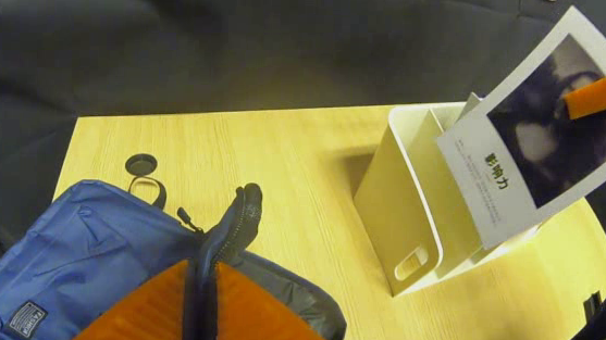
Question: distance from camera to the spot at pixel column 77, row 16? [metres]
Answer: 0.376

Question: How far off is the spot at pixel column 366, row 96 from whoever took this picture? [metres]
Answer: 0.719

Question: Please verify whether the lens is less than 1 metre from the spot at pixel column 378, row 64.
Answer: Yes

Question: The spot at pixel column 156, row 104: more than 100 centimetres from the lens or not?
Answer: No

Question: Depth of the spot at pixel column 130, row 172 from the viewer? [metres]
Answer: 0.536

